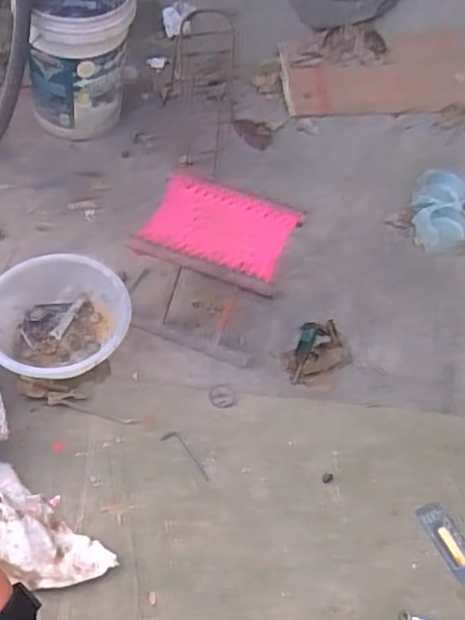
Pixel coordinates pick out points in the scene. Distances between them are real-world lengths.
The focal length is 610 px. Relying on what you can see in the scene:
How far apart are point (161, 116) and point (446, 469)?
3.955 feet

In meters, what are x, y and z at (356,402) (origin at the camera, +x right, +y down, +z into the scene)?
(0.272, 0.220, 1.436)

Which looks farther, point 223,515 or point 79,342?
point 79,342

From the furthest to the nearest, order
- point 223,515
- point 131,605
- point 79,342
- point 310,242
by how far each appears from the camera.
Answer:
point 310,242 → point 79,342 → point 223,515 → point 131,605

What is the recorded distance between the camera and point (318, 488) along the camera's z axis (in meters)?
1.315

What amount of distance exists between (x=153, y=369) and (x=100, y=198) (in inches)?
20.95

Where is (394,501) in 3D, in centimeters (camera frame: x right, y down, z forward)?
(33.3, 41.0, 130.8)

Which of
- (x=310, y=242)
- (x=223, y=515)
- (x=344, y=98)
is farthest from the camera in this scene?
(x=344, y=98)

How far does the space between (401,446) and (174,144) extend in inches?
39.33

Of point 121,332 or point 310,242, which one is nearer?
point 121,332

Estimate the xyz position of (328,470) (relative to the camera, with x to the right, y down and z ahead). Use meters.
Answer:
(0.202, 0.356, 1.343)

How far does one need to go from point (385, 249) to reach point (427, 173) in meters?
0.262

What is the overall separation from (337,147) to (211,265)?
0.711 m

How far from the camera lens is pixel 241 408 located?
139.7 centimetres

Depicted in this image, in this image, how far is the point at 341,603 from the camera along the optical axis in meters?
1.187

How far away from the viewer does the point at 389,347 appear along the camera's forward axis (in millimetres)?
1526

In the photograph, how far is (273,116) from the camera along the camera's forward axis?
1.862 metres

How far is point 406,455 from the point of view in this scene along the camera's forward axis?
1380mm

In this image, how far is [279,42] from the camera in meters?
1.905

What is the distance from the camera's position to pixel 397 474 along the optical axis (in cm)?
135.3

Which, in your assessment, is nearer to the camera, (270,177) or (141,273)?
(141,273)

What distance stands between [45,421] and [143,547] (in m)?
0.361

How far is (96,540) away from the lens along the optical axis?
117.2 cm
